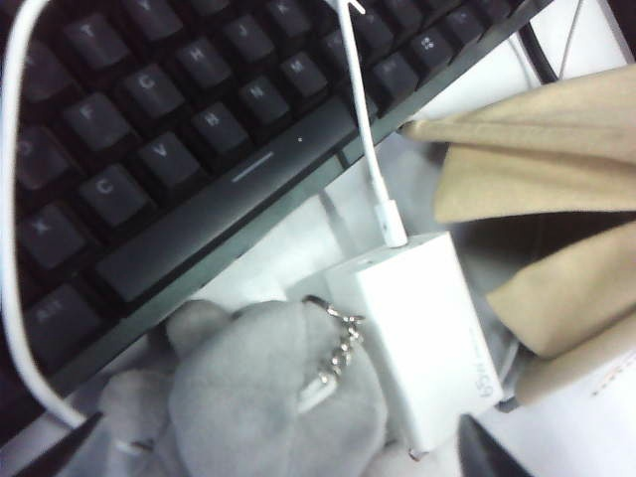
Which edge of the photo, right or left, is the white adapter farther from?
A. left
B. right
A

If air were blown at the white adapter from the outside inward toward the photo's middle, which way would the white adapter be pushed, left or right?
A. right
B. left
B

